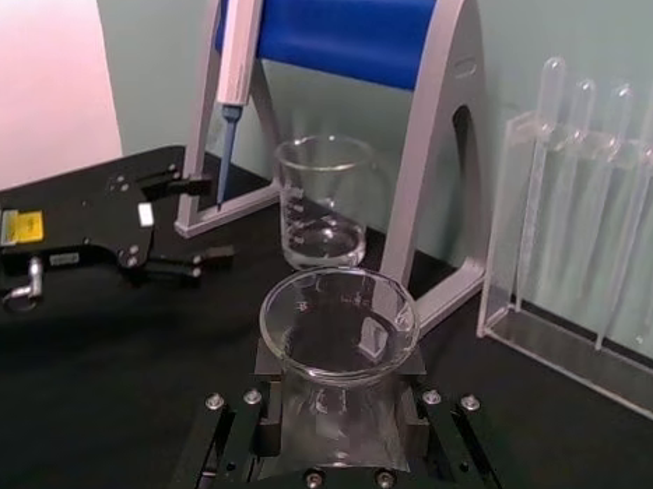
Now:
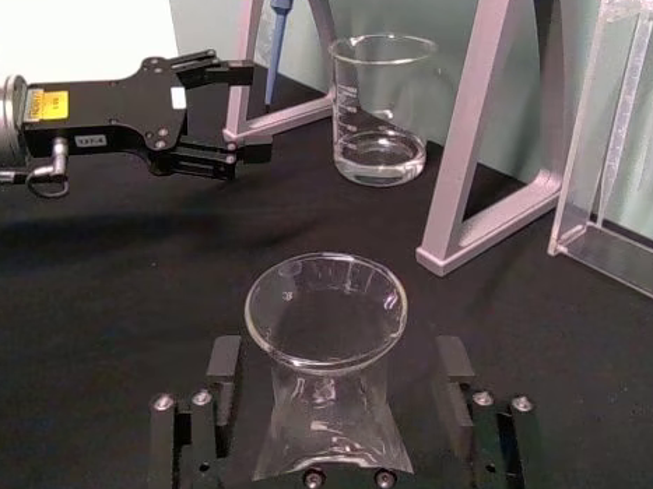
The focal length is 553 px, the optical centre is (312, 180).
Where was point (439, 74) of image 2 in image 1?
[374, 169]
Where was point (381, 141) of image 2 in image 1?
[324, 232]
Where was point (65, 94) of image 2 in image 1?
[38, 215]
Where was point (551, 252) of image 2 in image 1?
[479, 334]
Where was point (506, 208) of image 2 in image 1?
[439, 295]
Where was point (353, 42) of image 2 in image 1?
[296, 143]
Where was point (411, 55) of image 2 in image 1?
[350, 158]
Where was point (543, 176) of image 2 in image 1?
[469, 263]
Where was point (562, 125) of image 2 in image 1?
[482, 220]
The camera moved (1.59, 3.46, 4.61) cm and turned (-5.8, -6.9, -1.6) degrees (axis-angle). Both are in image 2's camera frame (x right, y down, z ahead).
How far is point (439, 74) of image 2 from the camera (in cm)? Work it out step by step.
In image 1: (374, 169)
Lens distortion: small
Without the rotation = (374, 169) rotated by (5.8, 6.9, 1.6) degrees = (445, 115)
Disparity in y = 115 − 74 = 41 px
Pixels from centre = 115 − 180 = -65 px
Depth = (focal length × move down − pixels from centre × move ahead) ÷ disparity = (553 × 3.46 − (-65) × 4.61) ÷ 41 = (1913.38 − (-299.65)) ÷ 41 = 2213.03 ÷ 41 = 54.0 cm
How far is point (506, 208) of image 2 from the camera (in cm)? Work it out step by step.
In image 1: (439, 295)
Lens distortion: small
Without the rotation = (439, 295) rotated by (5.8, 6.9, 1.6) degrees = (506, 245)
Disparity in y = 245 − 208 = 37 px
Pixels from centre = 245 − 180 = 65 px
Depth = (focal length × move down − pixels from centre × move ahead) ÷ disparity = (553 × 3.46 − 65 × 4.61) ÷ 37 = (1913.38 − 299.65) ÷ 37 = 1613.73 ÷ 37 = 43.6 cm
